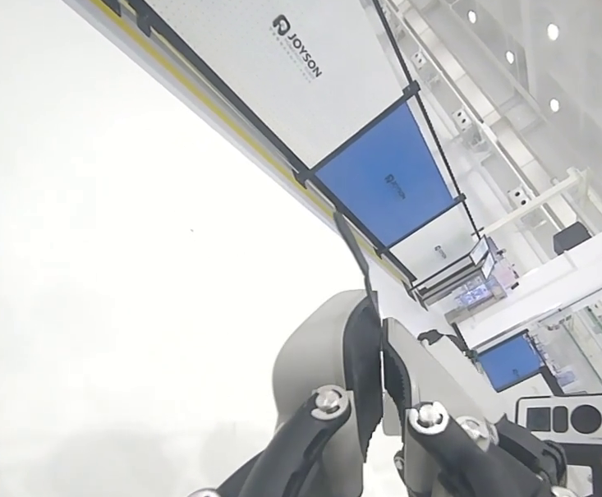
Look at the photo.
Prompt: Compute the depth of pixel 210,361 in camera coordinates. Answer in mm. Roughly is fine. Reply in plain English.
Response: It's roughly 277 mm from the lens.

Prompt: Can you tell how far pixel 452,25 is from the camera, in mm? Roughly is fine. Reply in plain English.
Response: 5830 mm or so.

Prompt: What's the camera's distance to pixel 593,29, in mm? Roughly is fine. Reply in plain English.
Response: The depth is 3538 mm.

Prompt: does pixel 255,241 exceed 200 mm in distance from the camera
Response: yes

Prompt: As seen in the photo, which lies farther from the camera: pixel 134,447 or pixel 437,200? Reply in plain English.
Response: I'd go with pixel 437,200.

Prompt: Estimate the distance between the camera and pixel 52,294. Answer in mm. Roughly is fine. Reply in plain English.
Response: Pixel 52,294 sits about 221 mm away.

